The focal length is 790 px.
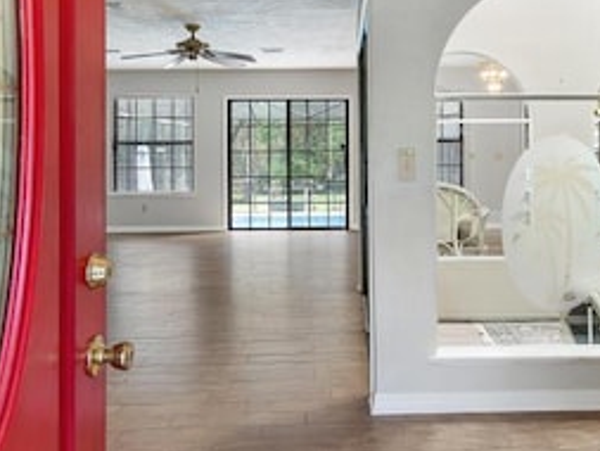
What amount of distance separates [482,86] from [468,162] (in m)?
5.19

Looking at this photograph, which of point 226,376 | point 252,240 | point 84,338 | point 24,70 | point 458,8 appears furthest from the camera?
point 252,240

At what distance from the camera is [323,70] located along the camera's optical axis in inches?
481

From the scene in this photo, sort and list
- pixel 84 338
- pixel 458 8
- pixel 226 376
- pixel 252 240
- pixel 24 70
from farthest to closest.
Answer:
1. pixel 252 240
2. pixel 226 376
3. pixel 458 8
4. pixel 84 338
5. pixel 24 70

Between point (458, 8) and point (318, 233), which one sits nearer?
point (458, 8)

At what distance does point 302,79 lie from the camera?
1232 centimetres

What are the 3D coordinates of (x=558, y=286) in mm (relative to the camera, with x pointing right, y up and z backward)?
(1400, -318, -4216)

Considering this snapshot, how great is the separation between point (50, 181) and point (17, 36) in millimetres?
194

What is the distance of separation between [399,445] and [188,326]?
9.15ft

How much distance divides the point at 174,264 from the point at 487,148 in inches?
179

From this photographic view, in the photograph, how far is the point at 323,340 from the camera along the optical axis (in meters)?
5.44

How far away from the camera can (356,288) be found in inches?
291

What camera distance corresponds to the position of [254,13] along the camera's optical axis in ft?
23.7

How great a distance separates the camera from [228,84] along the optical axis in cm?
1240

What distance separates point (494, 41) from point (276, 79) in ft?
20.6

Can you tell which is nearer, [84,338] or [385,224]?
[84,338]

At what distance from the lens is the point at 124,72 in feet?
40.3

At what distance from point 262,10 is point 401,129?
3693 millimetres

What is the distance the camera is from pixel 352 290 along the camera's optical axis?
287 inches

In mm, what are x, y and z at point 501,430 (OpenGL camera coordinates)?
(932, -929, -3677)

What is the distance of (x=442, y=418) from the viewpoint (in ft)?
12.7

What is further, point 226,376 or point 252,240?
point 252,240

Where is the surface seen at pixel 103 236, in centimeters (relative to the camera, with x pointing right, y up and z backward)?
(-31, -1, -128)
